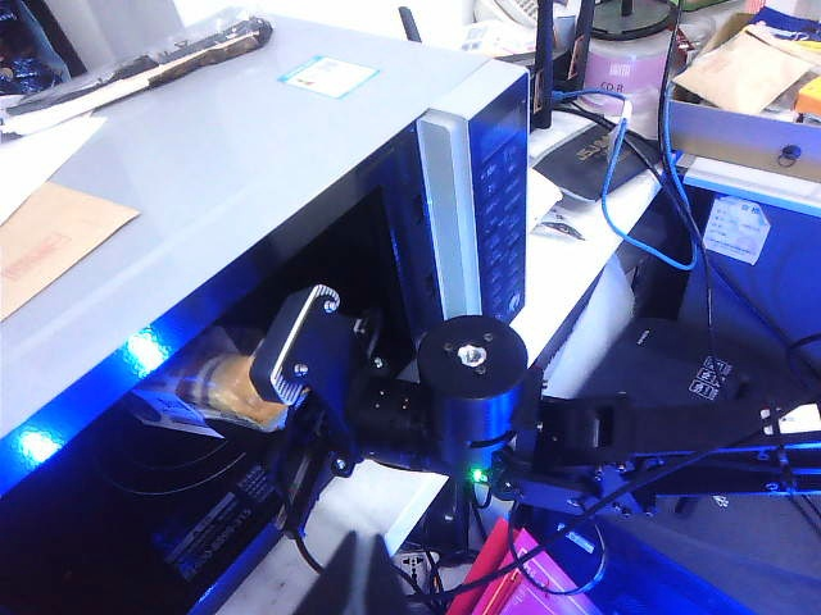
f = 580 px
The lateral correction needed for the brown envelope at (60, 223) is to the left.
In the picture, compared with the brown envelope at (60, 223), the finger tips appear lower.
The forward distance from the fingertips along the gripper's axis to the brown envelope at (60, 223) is 9.6 in.
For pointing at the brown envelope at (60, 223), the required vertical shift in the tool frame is down.
